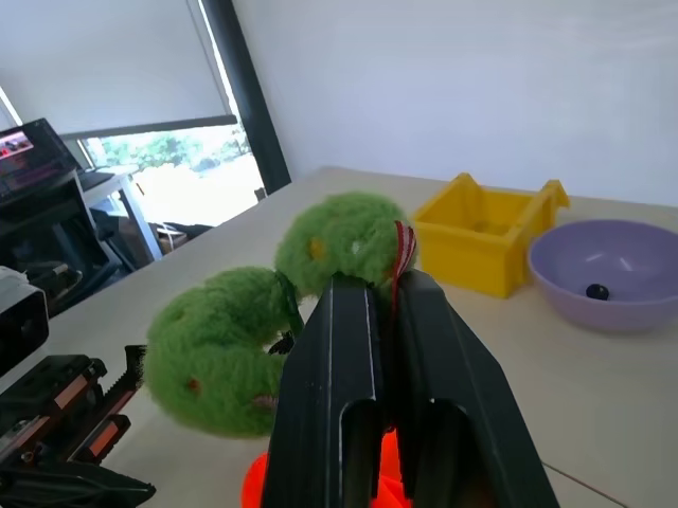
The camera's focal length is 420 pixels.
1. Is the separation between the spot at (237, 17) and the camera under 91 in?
yes
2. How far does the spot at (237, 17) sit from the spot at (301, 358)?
47.2 in
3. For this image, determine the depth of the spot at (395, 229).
3.7 in
